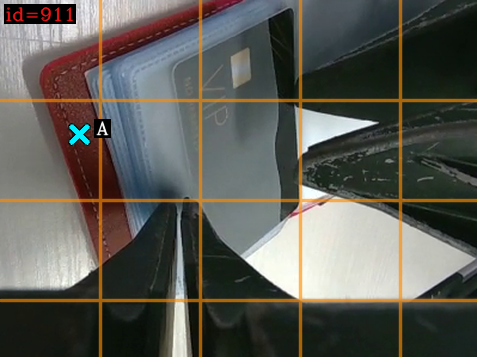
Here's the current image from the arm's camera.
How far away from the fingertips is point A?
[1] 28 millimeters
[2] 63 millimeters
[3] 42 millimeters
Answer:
3
